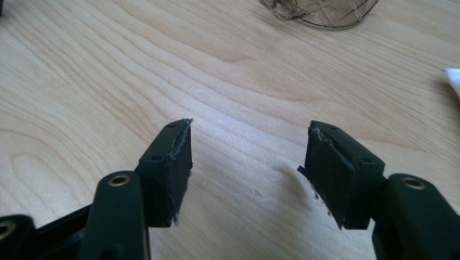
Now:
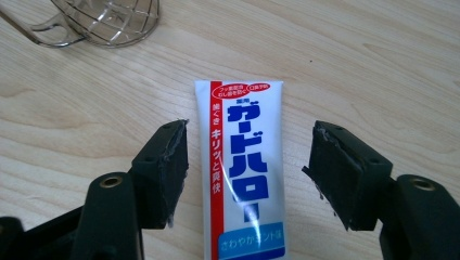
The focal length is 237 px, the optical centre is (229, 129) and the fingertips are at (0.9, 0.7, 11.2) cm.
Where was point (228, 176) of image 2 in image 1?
out of view
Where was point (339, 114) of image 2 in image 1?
out of view
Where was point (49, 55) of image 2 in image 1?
[262, 29]
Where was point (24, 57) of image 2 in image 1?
[238, 28]
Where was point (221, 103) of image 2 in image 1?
out of view
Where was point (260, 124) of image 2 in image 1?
out of view
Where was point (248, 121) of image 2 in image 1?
out of view
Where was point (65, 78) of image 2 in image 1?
[284, 52]
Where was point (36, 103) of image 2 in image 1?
[259, 71]
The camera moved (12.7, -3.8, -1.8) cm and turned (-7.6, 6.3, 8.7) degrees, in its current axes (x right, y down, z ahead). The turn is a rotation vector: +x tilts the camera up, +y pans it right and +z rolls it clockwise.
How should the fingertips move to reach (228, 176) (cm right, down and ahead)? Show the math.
In image 1: out of view, so can't triangulate
Depth ≈ 11.8 cm
Right of the camera = (x - centre x) * depth / focal length = (228 - 229) * 11.8 / 237 = 0.0 cm
Down from the camera = (y - centre y) * depth / focal length = (176 - 129) * 11.8 / 237 = 2.3 cm
Offset = (right, down, depth) - fingertips = (0.0, 2.3, 11.8) - (0.9, 0.7, 11.2) = (-0.9, 1.6, 0.6) cm
Would closing now pinch that exact spot? maybe
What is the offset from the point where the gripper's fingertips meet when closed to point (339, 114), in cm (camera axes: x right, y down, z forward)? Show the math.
In image 1: out of view, so can't triangulate
Depth ≈ 17.0 cm
Right of the camera = (x - centre x) * depth / focal length = (339 - 229) * 17.0 / 237 = 7.9 cm
Down from the camera = (y - centre y) * depth / focal length = (114 - 129) * 17.0 / 237 = -1.1 cm
Offset = (right, down, depth) - fingertips = (7.9, -1.1, 17.0) - (0.9, 0.7, 11.2) = (7.0, -1.8, 5.8) cm
Would closing now pinch that exact spot? no
